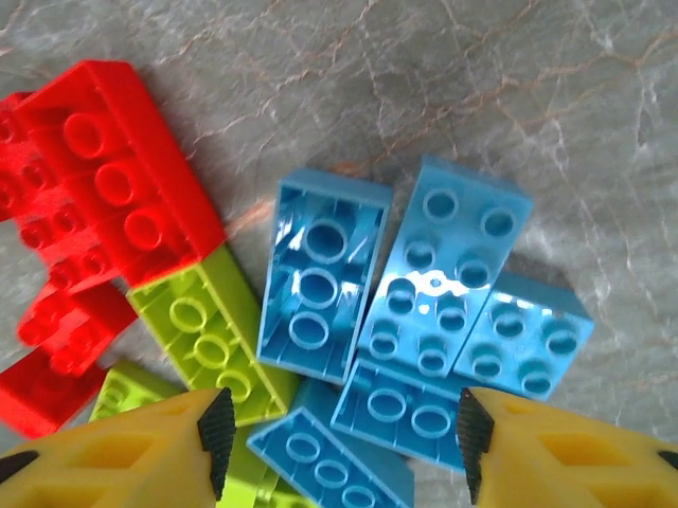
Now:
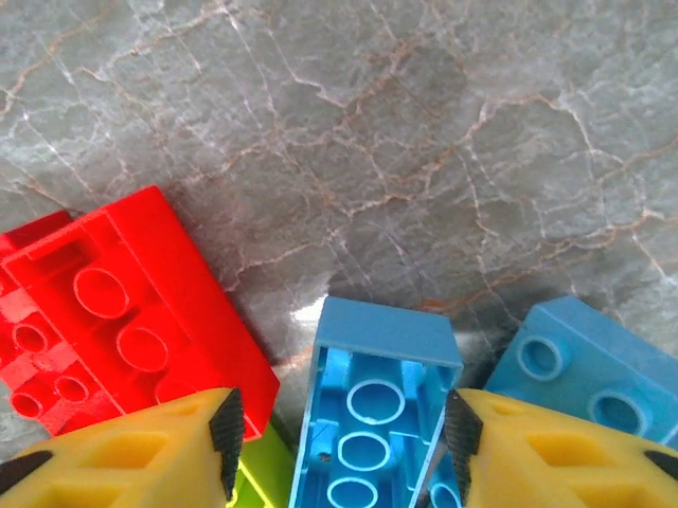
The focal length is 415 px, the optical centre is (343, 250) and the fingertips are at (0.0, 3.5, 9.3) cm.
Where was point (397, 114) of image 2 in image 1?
[307, 1]
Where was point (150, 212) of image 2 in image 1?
[125, 81]
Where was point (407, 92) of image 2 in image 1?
out of view
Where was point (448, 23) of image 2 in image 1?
out of view
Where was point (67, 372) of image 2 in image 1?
[60, 207]
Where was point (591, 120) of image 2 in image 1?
[453, 0]
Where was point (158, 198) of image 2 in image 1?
[131, 72]
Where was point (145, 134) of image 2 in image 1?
[123, 25]
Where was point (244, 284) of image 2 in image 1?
[199, 153]
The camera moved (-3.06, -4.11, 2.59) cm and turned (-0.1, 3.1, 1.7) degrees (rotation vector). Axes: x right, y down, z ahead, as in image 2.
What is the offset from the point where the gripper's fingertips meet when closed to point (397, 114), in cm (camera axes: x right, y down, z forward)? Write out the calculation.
Same point in image 1: (307, 1)
Lens distortion: small
With the camera's turn undone = (307, 1) rotated by (0.1, -3.1, -1.7) degrees = (277, 0)
Parallax in x = 277 - 397 = -120 px
Pixels from centre = 277 - 343 = -66 px
Depth = (focal length * move right - pixels from centre * move ahead) / parallax = (415 * (-3.06) - (-66) * 2.59) / (-120) = (-1269.9 - (-170.94)) / (-120) = -1098.96 / (-120) = 9.2 cm
Right of the camera = (x - centre x) * depth / focal length = (397 - 343) * 9.2 / 415 = 1.2 cm
Down from the camera = (y - centre y) * depth / focal length = (114 - 250) * 9.2 / 415 = -3.0 cm
Offset = (right, down, depth) - fingertips = (1.2, -3.0, 9.2) - (0.0, 3.5, 9.3) = (1.2, -6.5, -0.1) cm
Between the fingers? no
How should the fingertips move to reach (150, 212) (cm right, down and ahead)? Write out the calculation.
Same point in image 1: (125, 81)
Lens distortion: small
With the camera's turn undone = (125, 81) rotated by (0.1, -3.1, -1.7) degrees = (90, 82)
Parallax in y = 82 - 212 = -130 px
Pixels from centre = 82 - 250 = -168 px
Depth = (focal length * move down - pixels from centre * move ahead) / parallax = (415 * (-4.11) - (-168) * 2.59) / (-130) = (-1705.65 - (-435.12)) / (-130) = -1270.53 / (-130) = 9.8 cm
Right of the camera = (x - centre x) * depth / focal length = (150 - 343) * 9.8 / 415 = -4.6 cm
Down from the camera = (y - centre y) * depth / focal length = (212 - 250) * 9.8 / 415 = -0.9 cm
Offset = (right, down, depth) - fingertips = (-4.6, -0.9, 9.8) - (0.0, 3.5, 9.3) = (-4.6, -4.4, 0.5) cm
Between the fingers? no
